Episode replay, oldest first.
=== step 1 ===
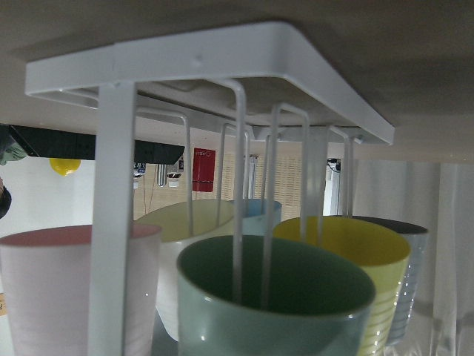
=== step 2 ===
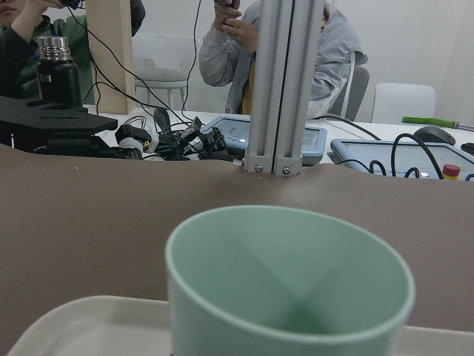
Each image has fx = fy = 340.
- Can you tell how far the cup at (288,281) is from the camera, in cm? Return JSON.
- {"value_cm": 16.3}
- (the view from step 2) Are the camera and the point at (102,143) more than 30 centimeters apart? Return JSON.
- {"value": true}
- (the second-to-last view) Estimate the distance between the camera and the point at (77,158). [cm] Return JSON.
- {"value_cm": 61.5}
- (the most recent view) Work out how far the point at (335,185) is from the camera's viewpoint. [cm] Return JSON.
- {"value_cm": 40.8}
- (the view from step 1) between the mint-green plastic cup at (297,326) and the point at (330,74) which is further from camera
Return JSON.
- {"value": "point at (330,74)"}
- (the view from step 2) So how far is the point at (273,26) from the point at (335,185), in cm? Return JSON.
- {"value_cm": 19.1}
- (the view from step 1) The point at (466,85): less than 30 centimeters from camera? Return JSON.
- {"value": true}
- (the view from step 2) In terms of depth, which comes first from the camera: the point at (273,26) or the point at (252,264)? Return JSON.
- {"value": "point at (252,264)"}
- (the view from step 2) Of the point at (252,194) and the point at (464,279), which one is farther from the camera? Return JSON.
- {"value": "point at (252,194)"}
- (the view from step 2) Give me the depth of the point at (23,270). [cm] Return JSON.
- {"value_cm": 24.2}
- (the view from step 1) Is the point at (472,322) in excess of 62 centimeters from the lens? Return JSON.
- {"value": true}
